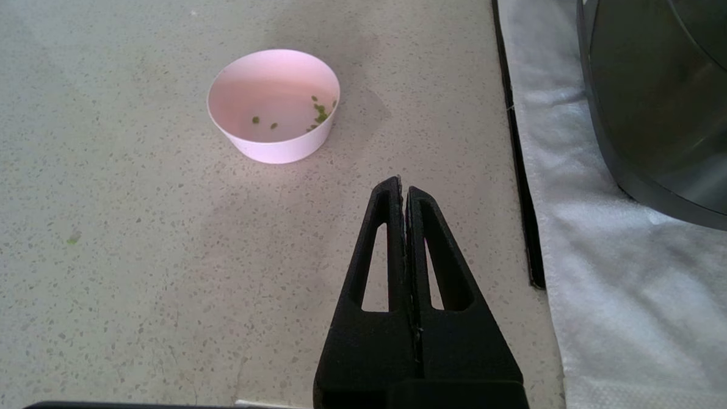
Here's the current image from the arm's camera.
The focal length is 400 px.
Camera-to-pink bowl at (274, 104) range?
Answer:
40.7 centimeters
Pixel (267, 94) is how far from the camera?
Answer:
41.3 centimeters
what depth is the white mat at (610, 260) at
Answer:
31.8 centimeters
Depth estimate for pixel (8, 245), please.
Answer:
33.1 centimeters
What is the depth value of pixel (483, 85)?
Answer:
42.3 centimeters
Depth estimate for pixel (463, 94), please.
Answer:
41.7 centimeters
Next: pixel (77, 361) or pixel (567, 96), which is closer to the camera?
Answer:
Pixel (77, 361)
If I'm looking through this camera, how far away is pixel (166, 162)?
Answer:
37.3 centimeters
